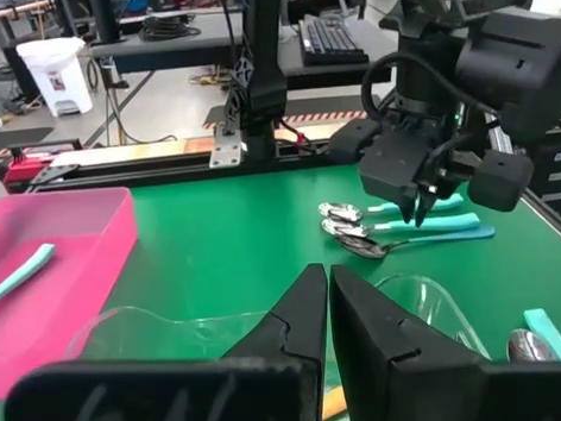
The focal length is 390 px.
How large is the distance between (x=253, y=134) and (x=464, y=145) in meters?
0.348

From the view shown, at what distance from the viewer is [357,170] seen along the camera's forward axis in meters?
0.619

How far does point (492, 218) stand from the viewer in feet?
1.609

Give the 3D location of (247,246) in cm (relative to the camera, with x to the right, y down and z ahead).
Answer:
(-4.1, 4.5, 48.5)

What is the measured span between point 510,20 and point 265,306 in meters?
0.320

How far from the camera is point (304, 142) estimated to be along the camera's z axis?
656mm

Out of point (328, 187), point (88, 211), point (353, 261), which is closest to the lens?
point (353, 261)

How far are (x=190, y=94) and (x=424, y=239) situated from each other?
3.673 meters

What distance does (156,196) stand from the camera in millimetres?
604

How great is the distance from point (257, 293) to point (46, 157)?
1.866 m

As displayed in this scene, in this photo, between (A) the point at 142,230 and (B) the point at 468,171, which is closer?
(B) the point at 468,171

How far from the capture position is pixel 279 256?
1.522 ft

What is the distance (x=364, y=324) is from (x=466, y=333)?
0.209 m

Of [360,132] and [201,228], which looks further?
[201,228]

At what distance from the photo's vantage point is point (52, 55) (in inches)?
125.54

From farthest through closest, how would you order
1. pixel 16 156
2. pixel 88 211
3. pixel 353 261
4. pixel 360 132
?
pixel 16 156 → pixel 88 211 → pixel 353 261 → pixel 360 132

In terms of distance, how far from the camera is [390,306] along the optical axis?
0.254 feet

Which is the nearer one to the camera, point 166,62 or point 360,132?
point 360,132

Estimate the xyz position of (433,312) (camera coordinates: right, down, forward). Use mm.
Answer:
(110, 73, 272)

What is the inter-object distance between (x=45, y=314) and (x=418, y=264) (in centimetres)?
41.3

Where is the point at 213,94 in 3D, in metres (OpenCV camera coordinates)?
(-0.645, -1.116, 3.736)

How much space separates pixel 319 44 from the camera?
100.2 centimetres

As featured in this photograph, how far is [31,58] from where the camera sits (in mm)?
3179
